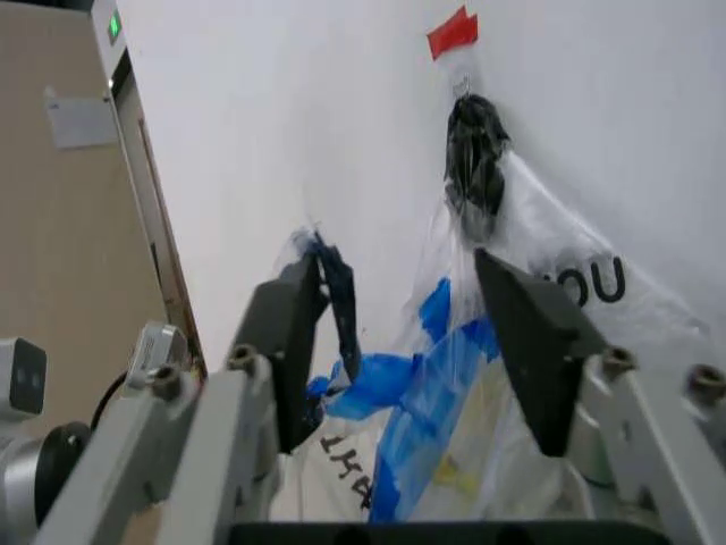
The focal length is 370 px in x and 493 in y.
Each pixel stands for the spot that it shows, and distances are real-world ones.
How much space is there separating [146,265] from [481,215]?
207.5 cm

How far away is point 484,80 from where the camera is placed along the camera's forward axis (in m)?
0.408

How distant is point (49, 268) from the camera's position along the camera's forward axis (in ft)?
5.494

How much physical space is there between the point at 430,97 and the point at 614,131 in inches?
7.72

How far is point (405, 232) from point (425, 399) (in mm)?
209

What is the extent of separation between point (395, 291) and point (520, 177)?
0.701 ft

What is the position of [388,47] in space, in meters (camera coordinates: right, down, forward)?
(0.036, -0.219, 0.473)

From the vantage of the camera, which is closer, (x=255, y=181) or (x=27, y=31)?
(x=255, y=181)

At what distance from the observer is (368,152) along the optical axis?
51.8 cm

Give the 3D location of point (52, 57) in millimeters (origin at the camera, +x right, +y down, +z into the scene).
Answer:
(-1484, -784, 1755)

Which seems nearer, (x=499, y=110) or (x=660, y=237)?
(x=660, y=237)

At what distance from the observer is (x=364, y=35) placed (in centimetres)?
49.1

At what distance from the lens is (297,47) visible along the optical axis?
563 millimetres

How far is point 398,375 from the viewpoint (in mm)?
342

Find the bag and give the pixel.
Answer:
[499,375]

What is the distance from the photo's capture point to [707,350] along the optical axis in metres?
0.295

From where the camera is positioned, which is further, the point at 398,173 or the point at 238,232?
the point at 238,232

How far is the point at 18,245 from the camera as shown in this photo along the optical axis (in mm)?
1601
